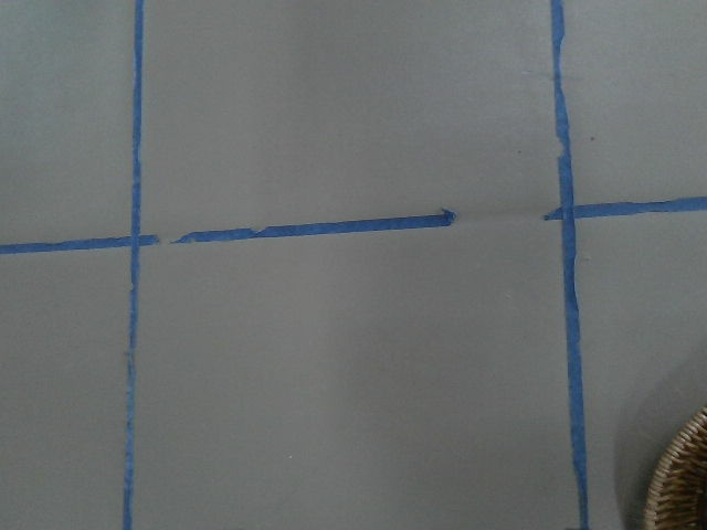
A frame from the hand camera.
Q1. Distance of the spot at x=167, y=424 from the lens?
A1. 0.476 metres

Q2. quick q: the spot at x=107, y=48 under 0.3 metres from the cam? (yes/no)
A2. No

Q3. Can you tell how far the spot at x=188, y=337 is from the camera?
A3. 0.479 metres

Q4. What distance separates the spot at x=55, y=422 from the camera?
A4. 0.508 metres

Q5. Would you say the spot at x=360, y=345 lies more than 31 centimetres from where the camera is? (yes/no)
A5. Yes

